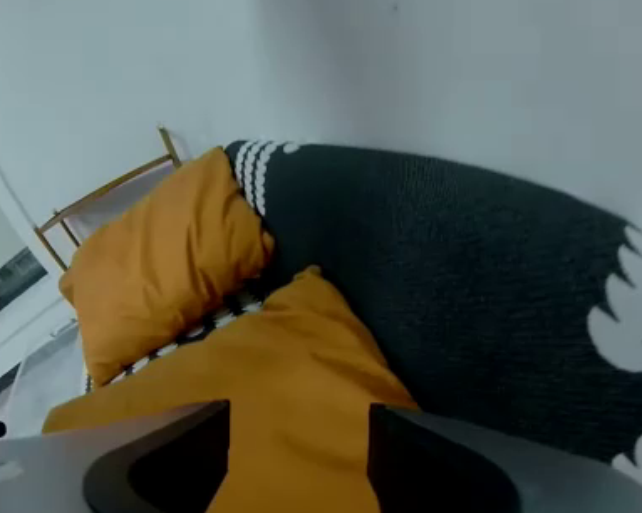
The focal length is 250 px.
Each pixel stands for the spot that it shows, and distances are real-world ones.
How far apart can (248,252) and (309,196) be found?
171mm

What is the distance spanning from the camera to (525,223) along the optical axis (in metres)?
0.132

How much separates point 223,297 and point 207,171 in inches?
10.94

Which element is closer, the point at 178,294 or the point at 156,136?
the point at 178,294

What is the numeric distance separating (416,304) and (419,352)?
4.3cm

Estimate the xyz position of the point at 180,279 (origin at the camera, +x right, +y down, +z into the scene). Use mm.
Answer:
(-258, 37, 422)

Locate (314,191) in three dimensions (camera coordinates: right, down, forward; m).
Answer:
(-0.008, -0.081, 0.315)

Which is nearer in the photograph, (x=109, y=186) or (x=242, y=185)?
(x=242, y=185)

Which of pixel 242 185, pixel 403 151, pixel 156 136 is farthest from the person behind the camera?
pixel 156 136

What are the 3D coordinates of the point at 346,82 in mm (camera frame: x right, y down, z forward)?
(30, -189, 254)

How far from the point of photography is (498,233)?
147 millimetres

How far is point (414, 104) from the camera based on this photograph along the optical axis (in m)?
0.201

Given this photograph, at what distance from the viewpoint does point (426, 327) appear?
0.638 ft

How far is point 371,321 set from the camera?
9.81 inches

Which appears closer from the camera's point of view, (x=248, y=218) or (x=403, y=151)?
(x=403, y=151)

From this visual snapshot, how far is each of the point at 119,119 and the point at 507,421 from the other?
1563 millimetres

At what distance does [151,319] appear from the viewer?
1.357ft

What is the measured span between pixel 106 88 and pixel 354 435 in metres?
1.544

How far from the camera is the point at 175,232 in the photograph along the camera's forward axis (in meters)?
0.450

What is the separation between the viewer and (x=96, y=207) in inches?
40.18

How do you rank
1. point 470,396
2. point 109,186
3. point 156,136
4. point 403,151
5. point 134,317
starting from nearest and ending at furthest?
point 470,396 → point 403,151 → point 134,317 → point 109,186 → point 156,136

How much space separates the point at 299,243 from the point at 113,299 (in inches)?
16.12

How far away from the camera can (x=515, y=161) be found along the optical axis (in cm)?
15.1
